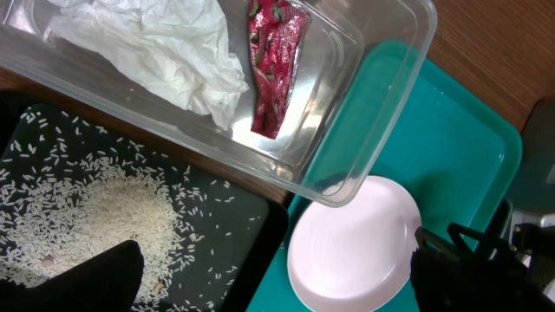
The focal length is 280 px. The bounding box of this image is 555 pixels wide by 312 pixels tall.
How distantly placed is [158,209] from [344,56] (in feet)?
0.847

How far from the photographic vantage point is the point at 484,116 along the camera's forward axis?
388 millimetres

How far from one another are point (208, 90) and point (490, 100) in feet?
1.291

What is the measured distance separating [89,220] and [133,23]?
186 millimetres

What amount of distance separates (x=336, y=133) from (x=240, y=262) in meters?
0.185

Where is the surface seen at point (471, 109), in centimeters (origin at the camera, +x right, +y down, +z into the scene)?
(26.3, -6.5, 38.2)

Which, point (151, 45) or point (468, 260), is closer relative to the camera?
point (151, 45)

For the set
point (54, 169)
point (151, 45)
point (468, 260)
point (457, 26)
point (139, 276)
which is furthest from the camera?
point (457, 26)

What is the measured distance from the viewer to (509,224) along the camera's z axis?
395mm

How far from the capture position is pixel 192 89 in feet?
0.822

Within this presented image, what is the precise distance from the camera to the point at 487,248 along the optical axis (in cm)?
33.1

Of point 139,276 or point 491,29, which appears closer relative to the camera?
point 139,276

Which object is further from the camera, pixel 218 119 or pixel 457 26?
pixel 457 26

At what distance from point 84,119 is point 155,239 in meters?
0.135

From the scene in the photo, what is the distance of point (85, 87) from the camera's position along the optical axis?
0.813 ft

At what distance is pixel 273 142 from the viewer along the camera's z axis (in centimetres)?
31.0

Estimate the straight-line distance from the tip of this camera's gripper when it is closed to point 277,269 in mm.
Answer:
265

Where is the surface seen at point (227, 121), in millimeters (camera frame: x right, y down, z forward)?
(-49, -34, 270)

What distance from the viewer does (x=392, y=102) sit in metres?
0.233

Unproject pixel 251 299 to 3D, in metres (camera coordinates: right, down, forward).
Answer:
(-0.032, 0.170, 0.334)

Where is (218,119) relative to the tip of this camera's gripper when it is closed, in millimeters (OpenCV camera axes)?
(-54, -69, 165)

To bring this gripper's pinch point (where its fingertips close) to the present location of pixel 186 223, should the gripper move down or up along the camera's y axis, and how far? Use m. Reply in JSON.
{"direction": "down", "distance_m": 0.036}

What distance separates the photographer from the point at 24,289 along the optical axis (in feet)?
0.867

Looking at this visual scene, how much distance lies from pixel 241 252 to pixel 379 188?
18.9cm

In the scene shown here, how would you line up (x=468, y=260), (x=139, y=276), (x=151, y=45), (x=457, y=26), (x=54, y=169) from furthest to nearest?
(x=457, y=26) → (x=468, y=260) → (x=54, y=169) → (x=151, y=45) → (x=139, y=276)

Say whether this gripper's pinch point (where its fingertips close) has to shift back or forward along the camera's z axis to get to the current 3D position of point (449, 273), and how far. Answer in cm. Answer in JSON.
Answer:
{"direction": "back", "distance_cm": 1.9}

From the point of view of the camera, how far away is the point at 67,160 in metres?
0.256
